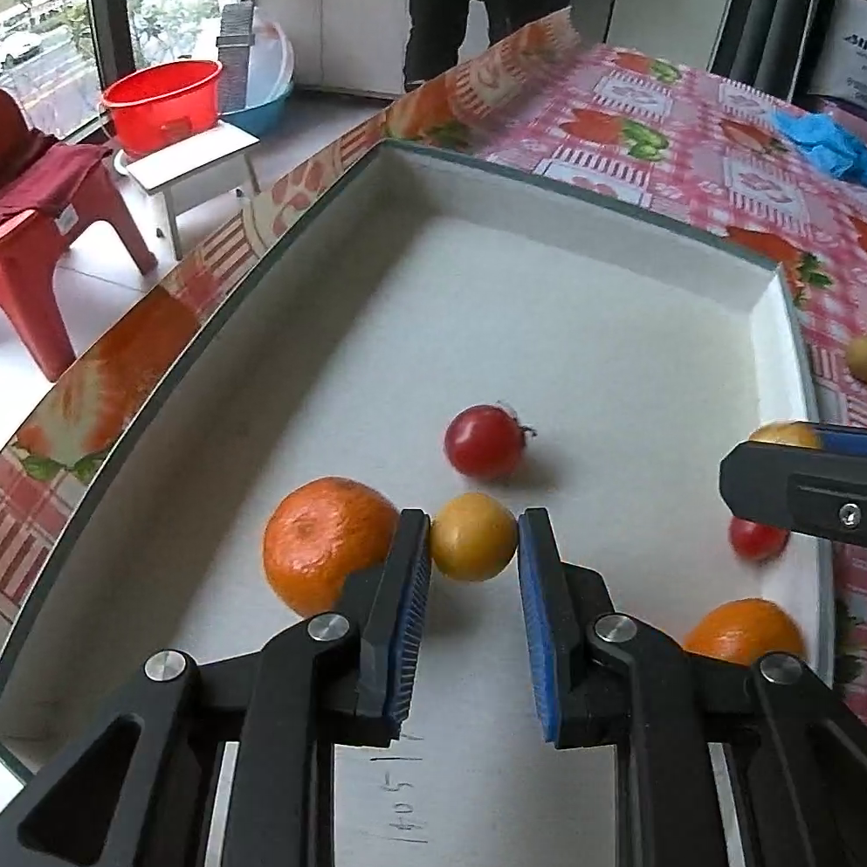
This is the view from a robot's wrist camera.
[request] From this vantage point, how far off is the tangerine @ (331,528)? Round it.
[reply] 0.12m
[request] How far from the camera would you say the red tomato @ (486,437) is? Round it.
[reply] 0.16m
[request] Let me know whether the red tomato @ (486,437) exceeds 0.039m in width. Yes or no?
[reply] no
